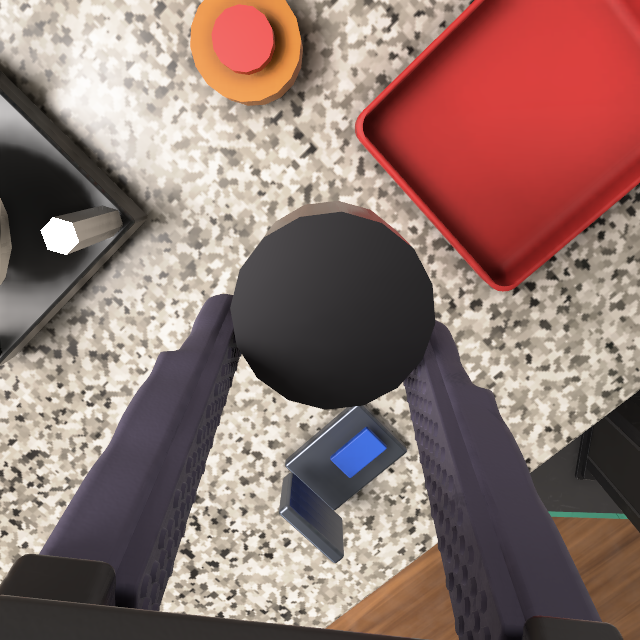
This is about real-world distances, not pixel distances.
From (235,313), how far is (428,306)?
0.045 m

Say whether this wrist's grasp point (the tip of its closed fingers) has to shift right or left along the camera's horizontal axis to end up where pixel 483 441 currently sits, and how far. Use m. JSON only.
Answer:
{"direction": "right", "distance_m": 0.030}

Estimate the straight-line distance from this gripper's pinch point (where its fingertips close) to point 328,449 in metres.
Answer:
0.194

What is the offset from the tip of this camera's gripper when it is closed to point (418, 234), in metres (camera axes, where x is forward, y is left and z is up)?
(0.150, -0.053, 0.051)

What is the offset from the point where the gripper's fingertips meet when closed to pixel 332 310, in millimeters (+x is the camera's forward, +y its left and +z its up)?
(-34, -1, 6)

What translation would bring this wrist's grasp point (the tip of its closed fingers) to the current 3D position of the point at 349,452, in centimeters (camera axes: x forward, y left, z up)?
(17.3, -1.6, -7.5)

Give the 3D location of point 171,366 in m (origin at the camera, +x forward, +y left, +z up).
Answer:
(0.123, 0.032, -0.010)

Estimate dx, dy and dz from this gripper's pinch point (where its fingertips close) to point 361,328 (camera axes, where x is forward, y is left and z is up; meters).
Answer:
(-0.033, -0.008, 0.002)

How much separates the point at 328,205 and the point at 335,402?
0.050 metres

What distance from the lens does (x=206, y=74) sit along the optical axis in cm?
27.3

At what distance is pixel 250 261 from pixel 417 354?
1.77 inches

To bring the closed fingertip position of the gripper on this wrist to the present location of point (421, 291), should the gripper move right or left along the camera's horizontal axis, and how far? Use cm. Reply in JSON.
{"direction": "right", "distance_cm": 2.2}

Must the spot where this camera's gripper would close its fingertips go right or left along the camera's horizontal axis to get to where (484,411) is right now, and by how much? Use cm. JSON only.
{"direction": "right", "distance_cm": 3.3}

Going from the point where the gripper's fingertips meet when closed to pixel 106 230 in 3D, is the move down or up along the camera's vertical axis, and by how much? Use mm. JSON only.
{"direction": "up", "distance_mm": 46}

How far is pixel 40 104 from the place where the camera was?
0.989 feet

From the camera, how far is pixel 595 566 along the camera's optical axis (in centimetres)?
146.7

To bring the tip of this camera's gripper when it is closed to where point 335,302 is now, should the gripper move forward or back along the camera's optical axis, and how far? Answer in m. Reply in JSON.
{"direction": "back", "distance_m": 0.034}

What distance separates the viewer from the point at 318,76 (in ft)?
0.972

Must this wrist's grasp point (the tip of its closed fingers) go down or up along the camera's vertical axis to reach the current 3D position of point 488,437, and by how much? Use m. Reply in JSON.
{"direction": "down", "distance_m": 0.019}

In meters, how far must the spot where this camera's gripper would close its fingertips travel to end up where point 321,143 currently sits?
0.168
